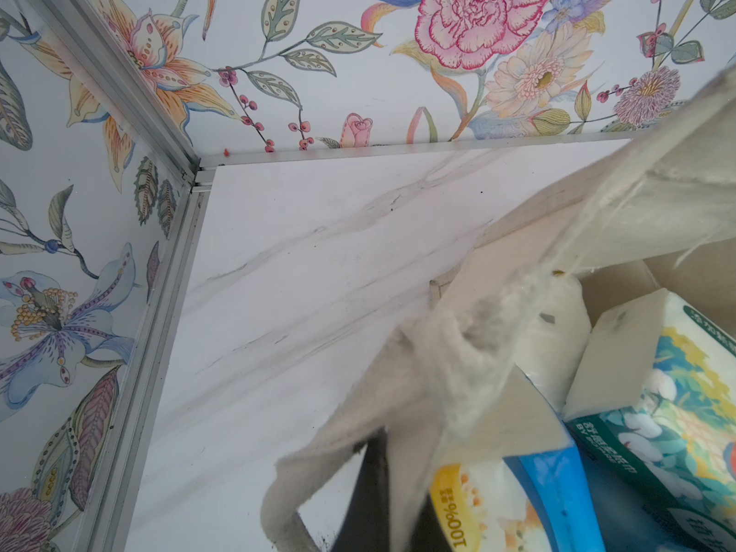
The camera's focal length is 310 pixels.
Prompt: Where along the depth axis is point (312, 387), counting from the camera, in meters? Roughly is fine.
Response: 0.34 meters

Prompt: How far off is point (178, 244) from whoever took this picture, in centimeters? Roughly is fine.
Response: 46 centimeters

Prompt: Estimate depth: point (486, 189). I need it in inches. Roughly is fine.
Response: 17 inches

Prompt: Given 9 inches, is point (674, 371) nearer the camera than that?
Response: yep

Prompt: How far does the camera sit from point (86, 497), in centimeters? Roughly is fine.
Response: 36 centimeters

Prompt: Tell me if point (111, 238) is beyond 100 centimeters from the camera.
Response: nope

